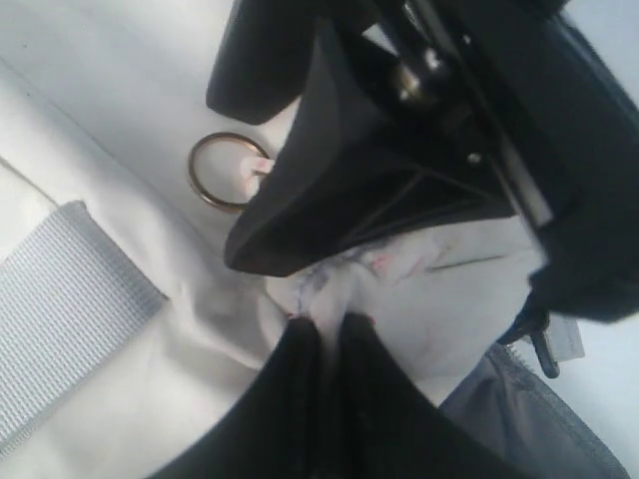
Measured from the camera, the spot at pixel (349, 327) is 10.7 cm away.
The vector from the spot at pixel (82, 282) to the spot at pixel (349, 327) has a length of 9.1 cm.
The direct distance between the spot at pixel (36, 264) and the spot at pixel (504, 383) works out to 23.7 cm.
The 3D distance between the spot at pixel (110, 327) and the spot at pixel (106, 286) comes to 1.3 cm.
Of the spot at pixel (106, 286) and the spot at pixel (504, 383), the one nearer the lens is the spot at pixel (106, 286).
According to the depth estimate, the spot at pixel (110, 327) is 15.1 cm from the camera.
